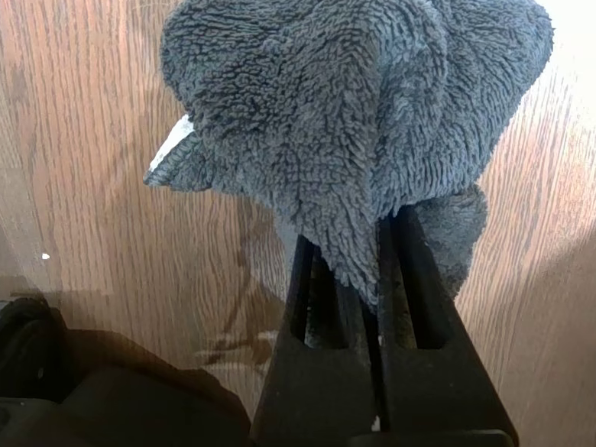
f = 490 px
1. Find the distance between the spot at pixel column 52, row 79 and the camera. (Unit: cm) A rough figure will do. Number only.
45
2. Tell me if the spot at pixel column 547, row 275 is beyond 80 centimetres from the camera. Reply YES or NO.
NO.
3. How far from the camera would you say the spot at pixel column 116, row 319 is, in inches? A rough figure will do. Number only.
23
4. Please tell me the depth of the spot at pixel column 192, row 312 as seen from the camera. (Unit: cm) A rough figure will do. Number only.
57
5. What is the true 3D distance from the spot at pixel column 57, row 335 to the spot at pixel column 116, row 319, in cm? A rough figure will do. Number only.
7
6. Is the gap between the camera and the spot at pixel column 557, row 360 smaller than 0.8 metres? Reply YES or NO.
YES.
